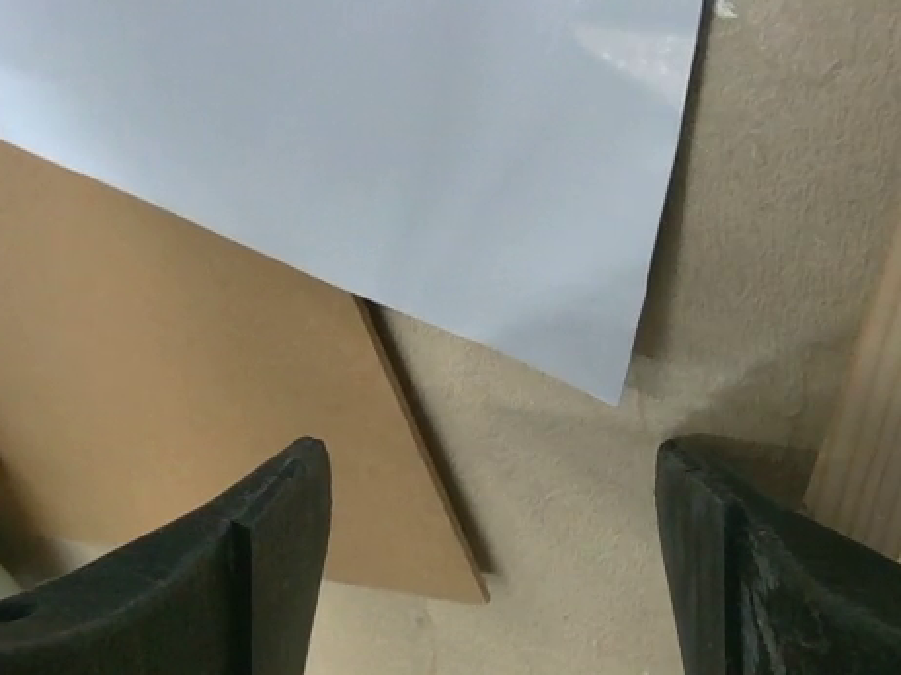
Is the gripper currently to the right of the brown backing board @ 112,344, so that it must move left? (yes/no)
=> yes
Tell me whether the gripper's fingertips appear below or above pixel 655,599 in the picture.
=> above
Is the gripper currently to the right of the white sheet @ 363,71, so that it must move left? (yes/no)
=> yes
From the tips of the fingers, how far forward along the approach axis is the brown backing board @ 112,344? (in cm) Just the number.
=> 8
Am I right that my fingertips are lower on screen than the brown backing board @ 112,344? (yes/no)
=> yes
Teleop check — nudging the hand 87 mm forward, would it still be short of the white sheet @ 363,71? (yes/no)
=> no
